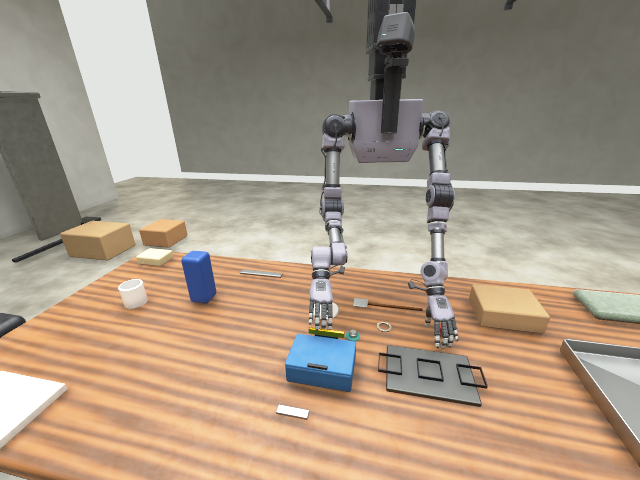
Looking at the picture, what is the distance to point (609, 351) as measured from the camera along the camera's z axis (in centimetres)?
97.4

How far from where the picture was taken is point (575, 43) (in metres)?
5.188

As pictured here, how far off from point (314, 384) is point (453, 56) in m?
6.627

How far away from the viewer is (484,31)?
5.378 m

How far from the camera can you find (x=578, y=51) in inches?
205.60

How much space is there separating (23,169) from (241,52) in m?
4.594

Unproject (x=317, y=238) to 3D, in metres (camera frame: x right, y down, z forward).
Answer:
(-0.032, -0.019, 3.803)

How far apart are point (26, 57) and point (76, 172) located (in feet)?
5.260

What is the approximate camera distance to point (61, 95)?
4563mm

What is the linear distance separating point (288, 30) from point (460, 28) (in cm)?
326.6

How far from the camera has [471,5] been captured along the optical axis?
5270 millimetres

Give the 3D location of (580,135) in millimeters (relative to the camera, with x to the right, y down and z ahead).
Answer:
(4986, -2000, 5709)

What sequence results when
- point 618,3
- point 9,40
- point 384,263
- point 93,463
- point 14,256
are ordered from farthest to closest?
point 618,3 → point 9,40 → point 14,256 → point 384,263 → point 93,463

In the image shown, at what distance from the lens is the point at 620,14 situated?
4926 mm

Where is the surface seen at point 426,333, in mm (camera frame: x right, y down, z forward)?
(392, 344, 1097)

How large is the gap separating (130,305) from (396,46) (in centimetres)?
143.6

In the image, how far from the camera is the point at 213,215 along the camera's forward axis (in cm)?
467.1

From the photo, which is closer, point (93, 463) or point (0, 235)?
point (93, 463)

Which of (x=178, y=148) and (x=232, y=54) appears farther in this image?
(x=178, y=148)

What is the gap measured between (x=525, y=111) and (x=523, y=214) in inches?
102.13

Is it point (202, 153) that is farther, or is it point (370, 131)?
point (202, 153)

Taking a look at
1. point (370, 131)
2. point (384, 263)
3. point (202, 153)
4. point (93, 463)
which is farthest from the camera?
point (202, 153)

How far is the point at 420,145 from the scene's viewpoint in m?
6.367
